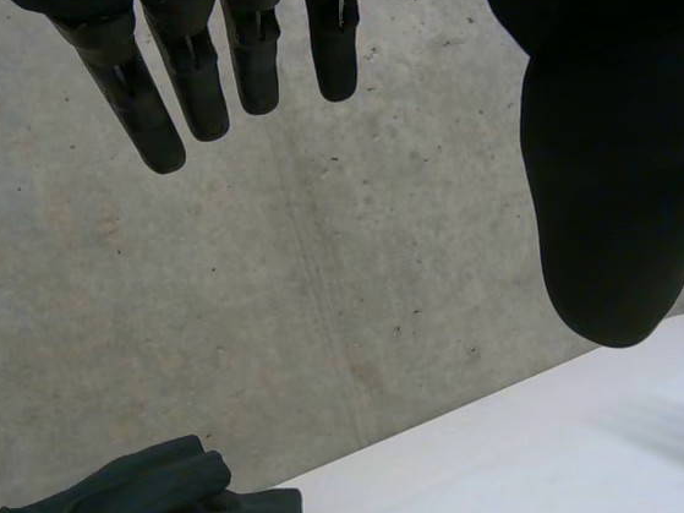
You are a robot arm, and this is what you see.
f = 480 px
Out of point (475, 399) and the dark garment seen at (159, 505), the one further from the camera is point (475, 399).
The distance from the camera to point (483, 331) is 30.5 in.
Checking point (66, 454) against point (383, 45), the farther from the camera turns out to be point (383, 45).
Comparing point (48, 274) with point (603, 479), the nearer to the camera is point (603, 479).
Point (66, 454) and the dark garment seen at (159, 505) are 12.3 in apart.
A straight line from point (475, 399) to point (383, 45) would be 22.7 in long.
